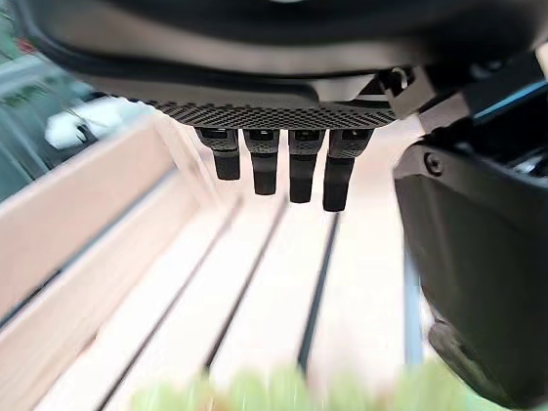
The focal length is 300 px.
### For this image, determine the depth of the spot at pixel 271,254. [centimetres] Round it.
26 centimetres.

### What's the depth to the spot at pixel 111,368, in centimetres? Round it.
21 centimetres.

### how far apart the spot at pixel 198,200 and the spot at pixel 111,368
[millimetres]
194 millimetres.

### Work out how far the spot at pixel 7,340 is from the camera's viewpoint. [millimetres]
194 millimetres.

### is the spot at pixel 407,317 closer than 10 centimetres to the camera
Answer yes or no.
No.

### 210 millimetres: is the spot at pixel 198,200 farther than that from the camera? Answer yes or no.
Yes.

